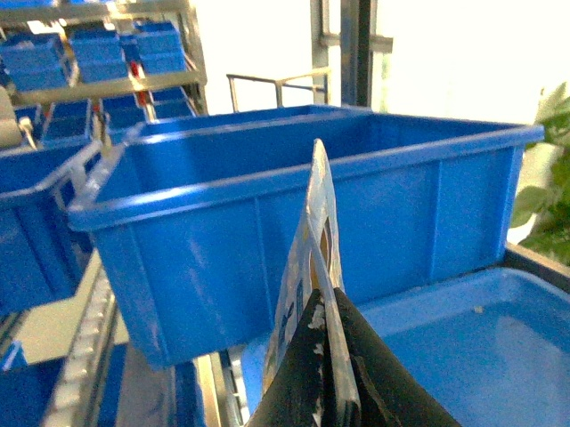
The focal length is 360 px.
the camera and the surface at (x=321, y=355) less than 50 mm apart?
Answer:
No.
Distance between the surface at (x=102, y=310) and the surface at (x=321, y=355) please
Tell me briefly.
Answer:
I'd say 525 mm.
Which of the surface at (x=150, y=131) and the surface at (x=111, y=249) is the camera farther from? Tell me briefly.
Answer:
Farther: the surface at (x=150, y=131)
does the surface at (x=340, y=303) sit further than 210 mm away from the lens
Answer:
No.
